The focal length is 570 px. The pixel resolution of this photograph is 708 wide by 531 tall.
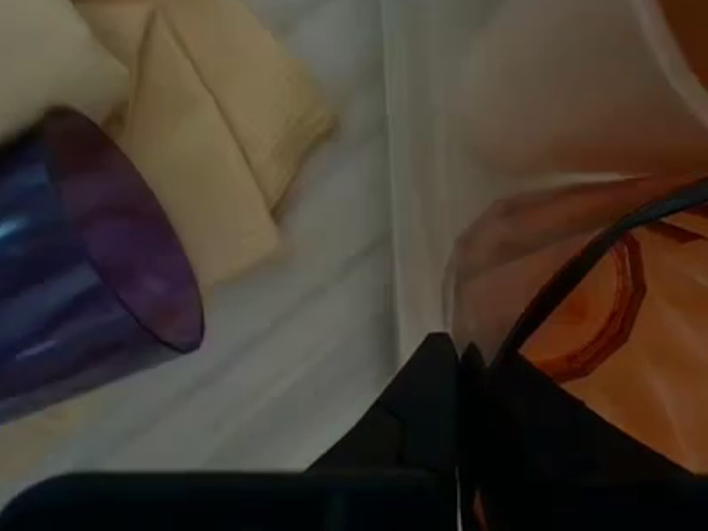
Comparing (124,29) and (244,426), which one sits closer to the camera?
(124,29)

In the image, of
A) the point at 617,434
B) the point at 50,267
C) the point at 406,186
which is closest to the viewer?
the point at 617,434

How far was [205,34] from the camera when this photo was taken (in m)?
0.230

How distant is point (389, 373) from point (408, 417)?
7.43 inches

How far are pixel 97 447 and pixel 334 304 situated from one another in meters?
0.115

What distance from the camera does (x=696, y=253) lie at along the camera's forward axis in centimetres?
12.1

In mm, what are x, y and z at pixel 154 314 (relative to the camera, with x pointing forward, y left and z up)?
(193, 64, -16)

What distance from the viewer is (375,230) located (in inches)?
9.88

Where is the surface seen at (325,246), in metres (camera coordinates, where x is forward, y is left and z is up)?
(0.250, 0.011, 0.008)

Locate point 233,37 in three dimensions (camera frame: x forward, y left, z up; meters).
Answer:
(0.228, 0.046, 0.089)

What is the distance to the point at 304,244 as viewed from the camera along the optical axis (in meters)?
0.249

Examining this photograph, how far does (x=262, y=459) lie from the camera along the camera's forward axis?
256mm

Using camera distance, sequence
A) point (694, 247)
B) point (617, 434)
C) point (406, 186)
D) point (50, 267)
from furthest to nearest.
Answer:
point (406, 186)
point (50, 267)
point (694, 247)
point (617, 434)

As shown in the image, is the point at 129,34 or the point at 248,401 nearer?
the point at 129,34

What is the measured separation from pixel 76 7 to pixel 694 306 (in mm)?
231

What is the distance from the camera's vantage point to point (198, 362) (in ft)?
0.822

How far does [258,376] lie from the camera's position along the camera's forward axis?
25.3cm

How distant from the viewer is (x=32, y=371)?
176mm

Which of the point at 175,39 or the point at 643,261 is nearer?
the point at 643,261

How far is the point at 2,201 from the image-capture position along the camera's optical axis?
0.528 ft

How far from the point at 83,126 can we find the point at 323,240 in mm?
98

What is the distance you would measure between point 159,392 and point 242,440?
40 millimetres

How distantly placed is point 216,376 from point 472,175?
13.7cm
